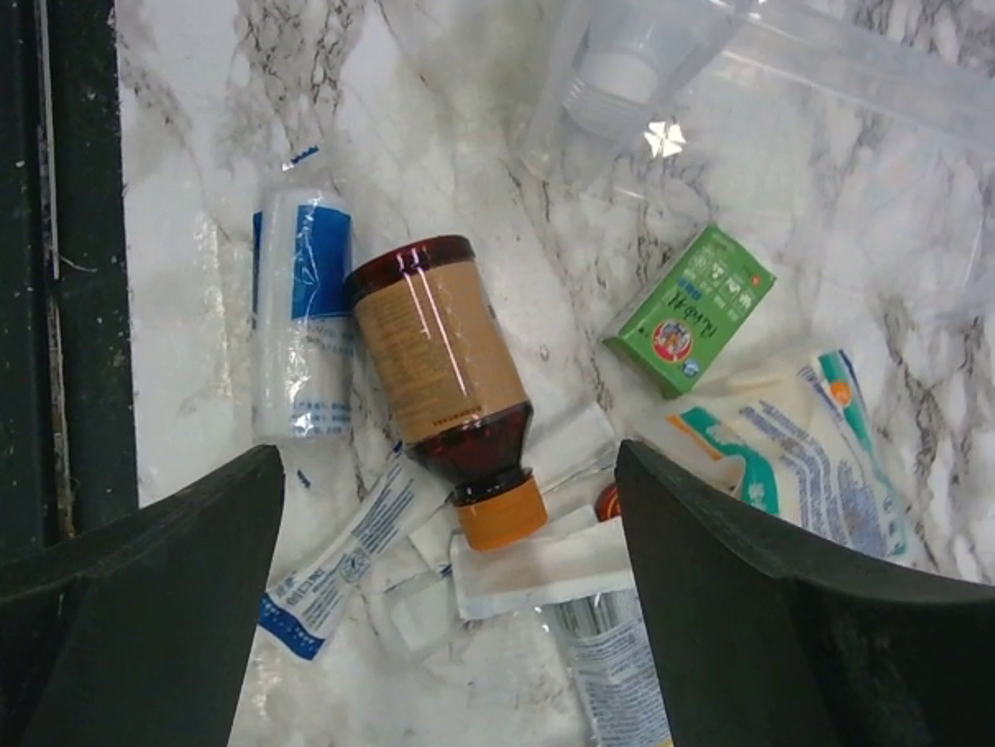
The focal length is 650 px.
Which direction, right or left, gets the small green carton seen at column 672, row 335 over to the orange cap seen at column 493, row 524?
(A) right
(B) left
B
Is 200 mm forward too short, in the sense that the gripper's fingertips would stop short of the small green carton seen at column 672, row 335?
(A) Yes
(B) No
B
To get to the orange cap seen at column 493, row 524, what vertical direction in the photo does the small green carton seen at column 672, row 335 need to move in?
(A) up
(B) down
B
